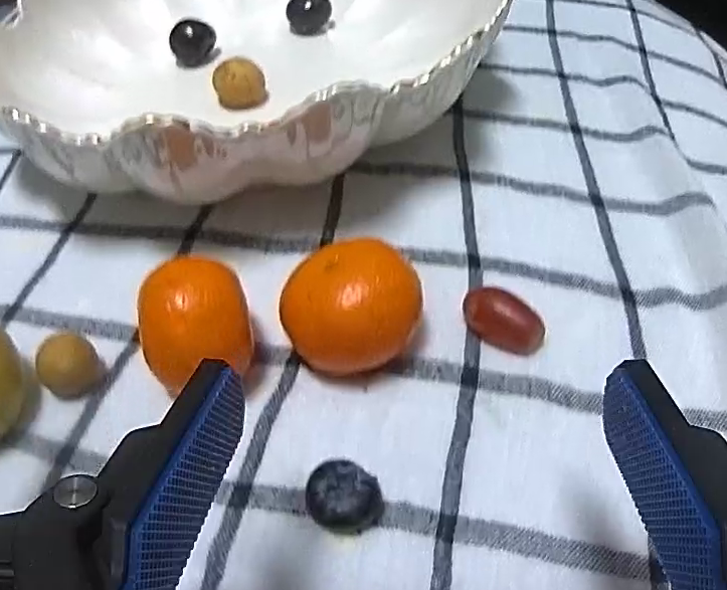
sensor-to-pixel 141,94 distance (inches): 13
pixel 376,95 depth (inches): 8
pixel 487,441 depth (from camera) (inches): 7
